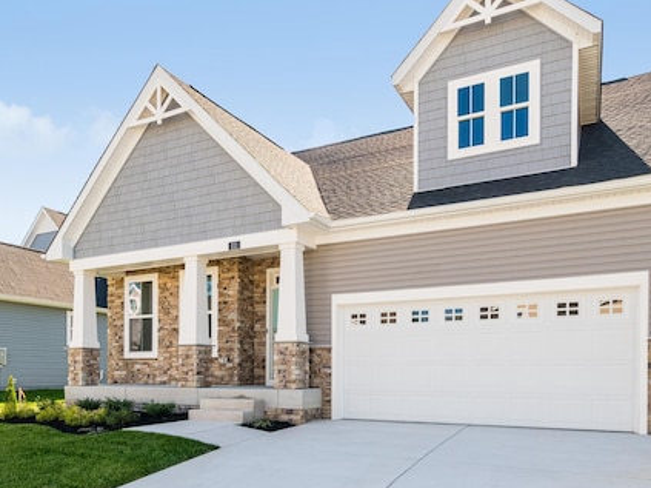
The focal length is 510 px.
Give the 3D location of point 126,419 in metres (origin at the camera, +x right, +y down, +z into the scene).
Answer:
(-3.64, 3.22, 9.20)

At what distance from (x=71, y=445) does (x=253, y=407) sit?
315 centimetres

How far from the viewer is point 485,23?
9686 mm

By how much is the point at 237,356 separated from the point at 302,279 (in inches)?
98.6

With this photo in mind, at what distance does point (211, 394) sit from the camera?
1014 cm

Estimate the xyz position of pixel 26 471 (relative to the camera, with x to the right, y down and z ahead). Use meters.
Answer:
(-3.53, 2.70, 5.91)

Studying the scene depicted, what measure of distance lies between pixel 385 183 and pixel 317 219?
6.88 feet

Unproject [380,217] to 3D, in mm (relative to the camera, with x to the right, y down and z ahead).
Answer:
(1036, -475, 9580)

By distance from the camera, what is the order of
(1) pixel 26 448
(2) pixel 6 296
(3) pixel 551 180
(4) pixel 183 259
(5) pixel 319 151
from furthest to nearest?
(2) pixel 6 296 → (5) pixel 319 151 → (4) pixel 183 259 → (3) pixel 551 180 → (1) pixel 26 448

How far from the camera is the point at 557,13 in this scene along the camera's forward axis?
9.01 metres

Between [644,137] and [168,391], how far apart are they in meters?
10.3

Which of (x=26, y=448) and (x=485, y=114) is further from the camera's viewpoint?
(x=485, y=114)

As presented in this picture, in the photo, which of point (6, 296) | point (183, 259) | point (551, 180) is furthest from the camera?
point (6, 296)

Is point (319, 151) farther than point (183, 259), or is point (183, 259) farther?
point (319, 151)

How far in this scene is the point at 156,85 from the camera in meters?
11.4

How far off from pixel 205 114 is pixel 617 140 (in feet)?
25.9

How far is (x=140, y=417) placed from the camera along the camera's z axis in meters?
9.70

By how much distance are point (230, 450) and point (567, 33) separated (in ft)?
28.9

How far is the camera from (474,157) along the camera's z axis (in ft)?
31.8

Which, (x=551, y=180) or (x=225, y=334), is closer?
(x=551, y=180)

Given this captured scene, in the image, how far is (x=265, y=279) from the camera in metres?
11.7

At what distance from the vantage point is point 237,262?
448 inches

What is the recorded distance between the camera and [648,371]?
743 centimetres
